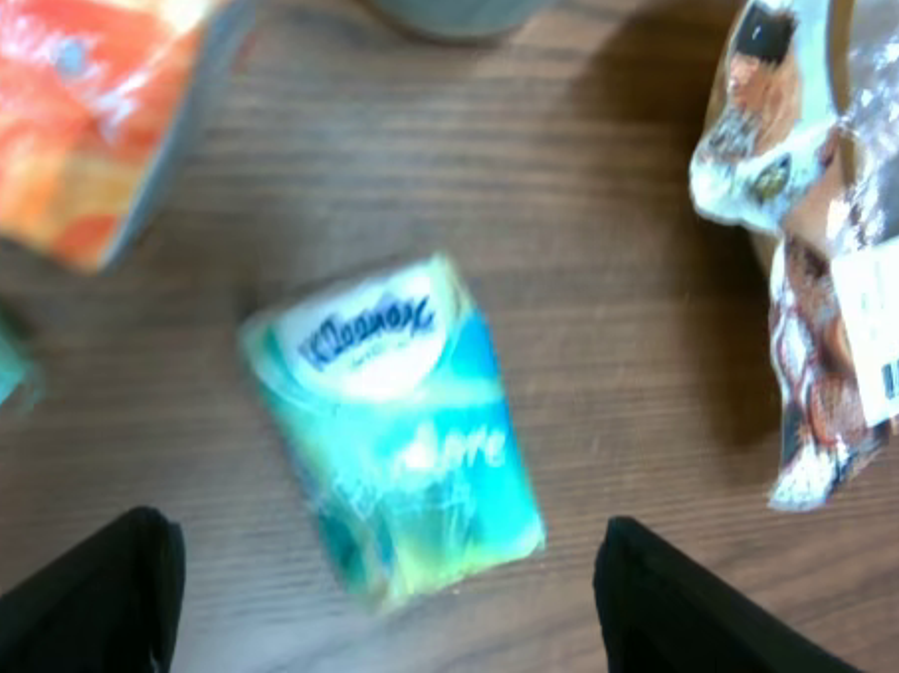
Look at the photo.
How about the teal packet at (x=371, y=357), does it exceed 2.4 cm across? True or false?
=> True
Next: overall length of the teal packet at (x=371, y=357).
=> 7.2 cm
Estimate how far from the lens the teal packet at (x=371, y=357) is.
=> 13.7 cm
